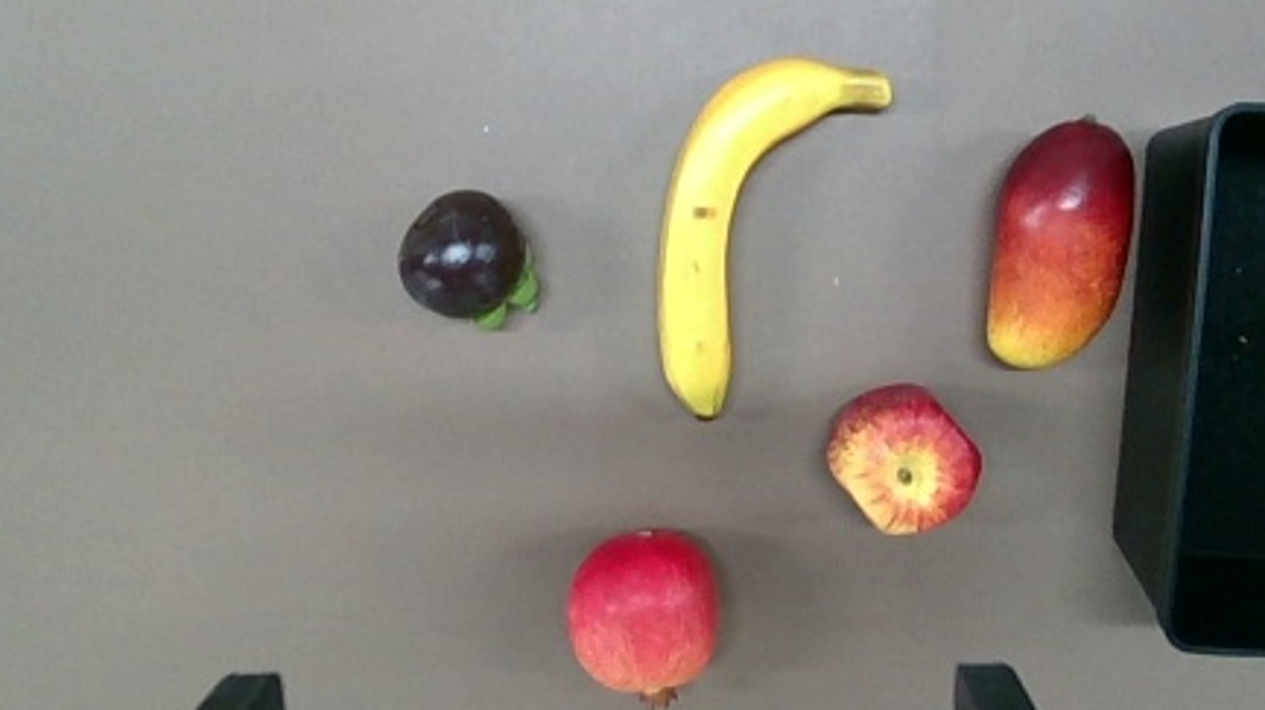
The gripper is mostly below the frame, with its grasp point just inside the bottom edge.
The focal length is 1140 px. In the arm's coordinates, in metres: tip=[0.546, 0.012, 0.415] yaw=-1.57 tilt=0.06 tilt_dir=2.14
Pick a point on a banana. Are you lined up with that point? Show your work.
Banana: pixel (705, 241)
Going straight down, the gripper lands at: (715, 300)
Offset right in the image ≈ -0.004 m
Offset up in the image ≈ 0.029 m
Image right, in the arm's axes = (cos(yaw), sin(yaw)) = (cos(-1.57), sin(-1.57)) = (0.001, -1.000)
Image up, in the arm's axes = (-sin(yaw), cos(yaw)) = (1.000, 0.001)
Move = offset right × image right + offset up × image up = -0.004 × (0.001, -1.000) + 0.029 × (1.000, 0.001) = (0.029, 0.004) m
Goal = tip + move = (0.546, 0.012) + (0.029, 0.004) = (0.575, 0.016) m
Distance to move = √(0.029² + 0.004²) = 0.029 m
Lined up (within 0.02 m)? 0.029 ≥ 0.02, so no
